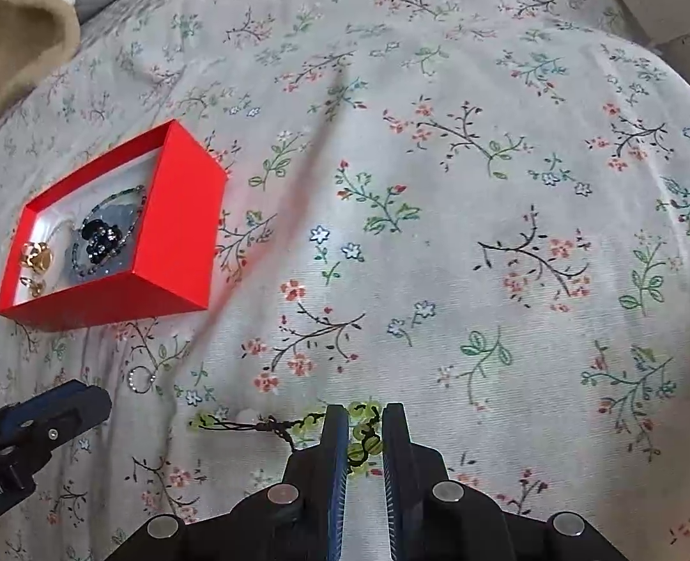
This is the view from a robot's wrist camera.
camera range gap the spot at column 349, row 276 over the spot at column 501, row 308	0.028 metres
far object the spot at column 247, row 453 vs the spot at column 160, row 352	the spot at column 160, row 352
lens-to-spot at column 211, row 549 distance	0.059 metres
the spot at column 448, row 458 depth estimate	0.146 metres
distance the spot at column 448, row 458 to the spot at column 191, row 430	0.128 metres
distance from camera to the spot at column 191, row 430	0.181 metres
